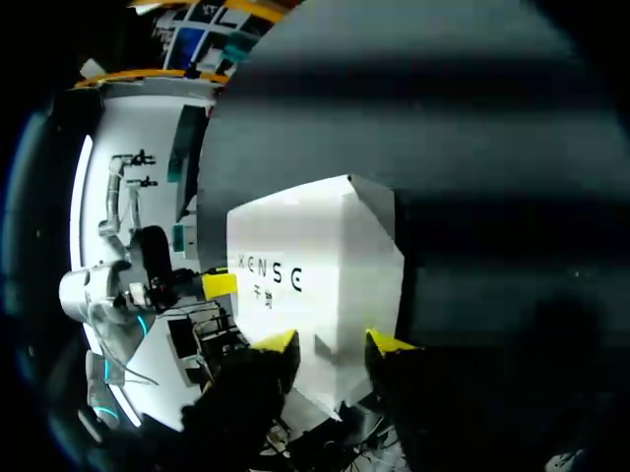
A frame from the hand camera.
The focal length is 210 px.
Who's farther from the camera here, point (x=269, y=345) or point (x=210, y=282)?
Point (x=210, y=282) is more distant.
depth of point (x=196, y=151)
96.8 cm from the camera.
Could you figure out which of point (x=284, y=168) and point (x=312, y=219) is farther away?
Farther: point (x=284, y=168)
Depth of point (x=351, y=238) from the viewer?
Around 10.3 cm.
